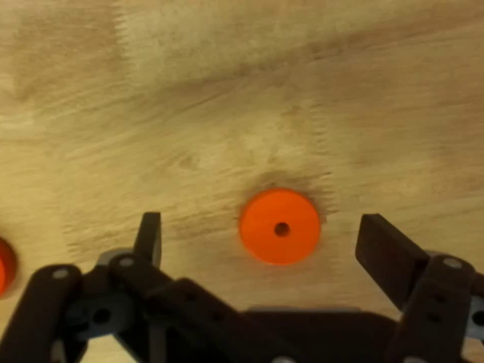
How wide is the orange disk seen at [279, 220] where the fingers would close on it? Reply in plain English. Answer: The real-world width of the orange disk seen at [279, 220] is close to 38mm.
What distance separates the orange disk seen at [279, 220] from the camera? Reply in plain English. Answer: Relative to the camera, the orange disk seen at [279, 220] sits at a depth of 175mm.
